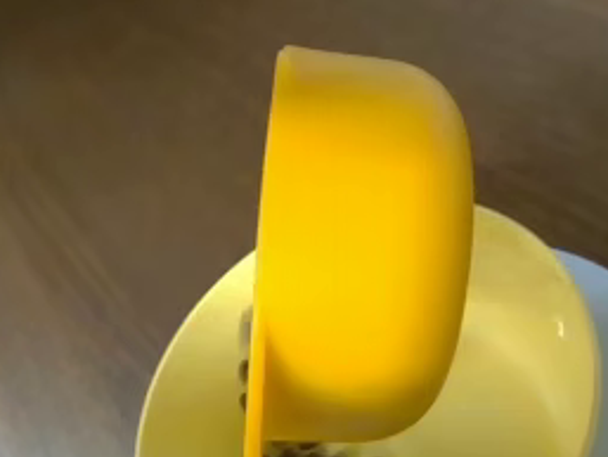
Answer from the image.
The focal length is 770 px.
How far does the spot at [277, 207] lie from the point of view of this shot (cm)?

about 11.0 centimeters

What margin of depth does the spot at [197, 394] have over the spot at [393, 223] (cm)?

about 11.1 centimeters

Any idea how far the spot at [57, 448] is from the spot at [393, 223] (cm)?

about 27.7 centimeters

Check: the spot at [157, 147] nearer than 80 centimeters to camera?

yes

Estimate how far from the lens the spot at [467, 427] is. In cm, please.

about 21.1 centimeters

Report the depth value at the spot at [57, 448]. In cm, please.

about 33.6 centimeters

